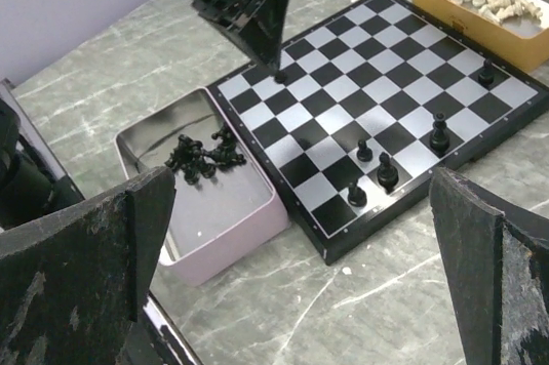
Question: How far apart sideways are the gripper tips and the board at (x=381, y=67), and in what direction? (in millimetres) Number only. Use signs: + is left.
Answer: -77

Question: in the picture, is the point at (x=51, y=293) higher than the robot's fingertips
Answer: no

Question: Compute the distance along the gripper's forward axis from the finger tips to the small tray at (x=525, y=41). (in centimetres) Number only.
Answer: 27.4

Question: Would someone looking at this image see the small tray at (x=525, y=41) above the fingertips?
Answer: yes

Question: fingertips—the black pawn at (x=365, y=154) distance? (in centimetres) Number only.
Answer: 28.8

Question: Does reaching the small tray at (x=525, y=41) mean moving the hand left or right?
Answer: right

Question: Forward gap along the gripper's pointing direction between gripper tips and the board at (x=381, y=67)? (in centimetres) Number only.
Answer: 29.9

